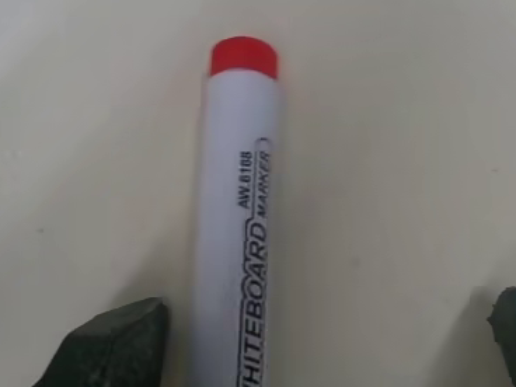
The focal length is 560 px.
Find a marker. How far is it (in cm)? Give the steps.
Pixel: (229, 311)
Opposite edges: (191, 317), (265, 321)
Size in the image = sqrt((265 - 191)^2 + (321 - 317)^2) = 74 px
Physical size ≈ 1.3 cm
Distance = focal length * physical size / size in the image = 560 * 1.3 / 74 = 9.8 cm
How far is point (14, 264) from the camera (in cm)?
10.5
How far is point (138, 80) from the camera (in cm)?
11.0
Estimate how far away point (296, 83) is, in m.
0.111
